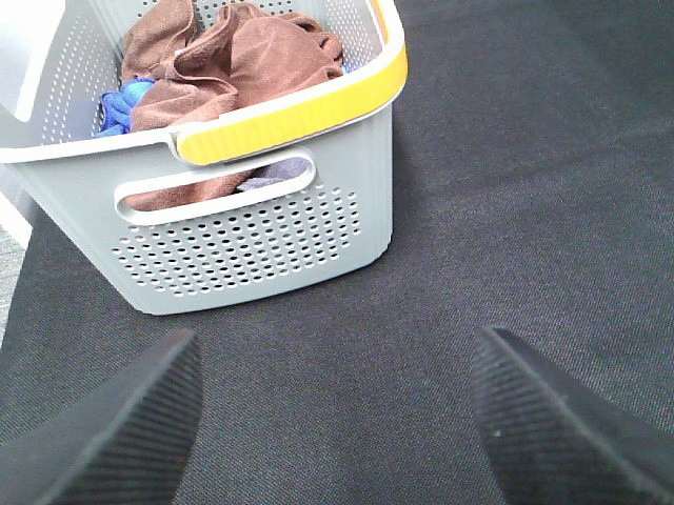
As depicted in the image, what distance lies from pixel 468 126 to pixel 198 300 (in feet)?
1.040

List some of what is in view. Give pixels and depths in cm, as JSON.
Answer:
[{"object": "blue cloth", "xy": [119, 105], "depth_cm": 48.5}, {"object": "brown towel", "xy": [248, 58], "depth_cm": 50.3}, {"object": "grey perforated basket", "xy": [254, 254], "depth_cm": 37.7}, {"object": "black mat", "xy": [527, 210], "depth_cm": 45.3}]

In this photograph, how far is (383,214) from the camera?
0.395 metres

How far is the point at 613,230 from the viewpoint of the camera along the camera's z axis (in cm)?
42.8

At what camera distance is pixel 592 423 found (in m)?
0.079

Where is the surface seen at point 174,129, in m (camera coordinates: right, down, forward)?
(-0.088, -0.054, 0.284)

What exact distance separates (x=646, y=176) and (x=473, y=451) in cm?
29.2

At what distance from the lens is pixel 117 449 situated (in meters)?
0.078

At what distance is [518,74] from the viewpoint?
577mm

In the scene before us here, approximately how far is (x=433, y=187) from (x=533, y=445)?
0.405m

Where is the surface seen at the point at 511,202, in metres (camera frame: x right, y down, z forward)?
(0.156, -0.024, 0.462)

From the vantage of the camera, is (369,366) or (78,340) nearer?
(369,366)

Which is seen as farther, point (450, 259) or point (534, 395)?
point (450, 259)

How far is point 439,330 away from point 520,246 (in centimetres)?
10.4

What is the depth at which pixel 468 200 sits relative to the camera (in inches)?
18.53

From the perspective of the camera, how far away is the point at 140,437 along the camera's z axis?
8.7 centimetres

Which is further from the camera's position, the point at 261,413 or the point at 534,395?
the point at 261,413

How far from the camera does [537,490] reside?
90mm
